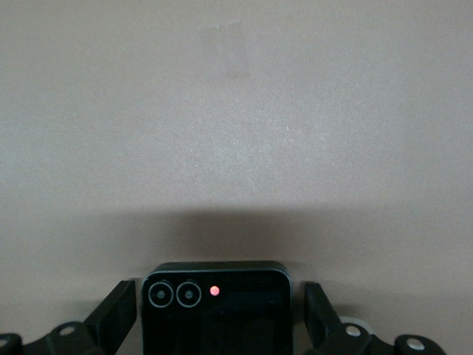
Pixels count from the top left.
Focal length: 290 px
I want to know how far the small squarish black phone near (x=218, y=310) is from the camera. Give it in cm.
13.4

